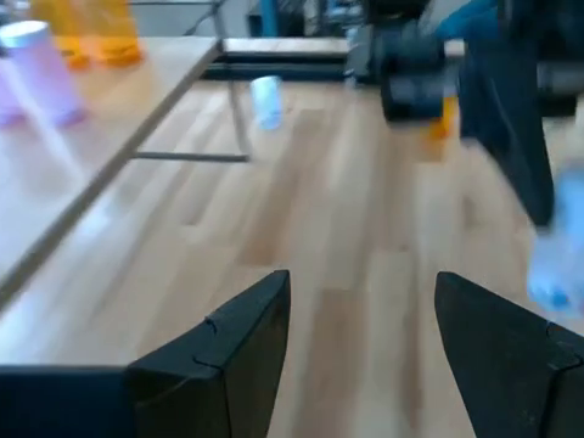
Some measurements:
Q: Pulling the pink bottle located at column 22, row 37 toward the side edge of the photo it's closest to: left or right?
A: Left.
Q: Shifting the gripper to the camera's right: is that moving closer to the yellow bottle located at column 108, row 50?
A: No.
Q: Consider two claims. First: the yellow bottle located at column 108, row 50 is farther from the lens than the pink bottle located at column 22, row 37. Second: the pink bottle located at column 22, row 37 is farther from the lens than the yellow bottle located at column 108, row 50. Which one is correct, the second claim or the first claim?
A: The first claim.
Q: To centre the yellow bottle located at column 108, row 50 in the shot, which way should the camera pan, right or left?
A: Left.
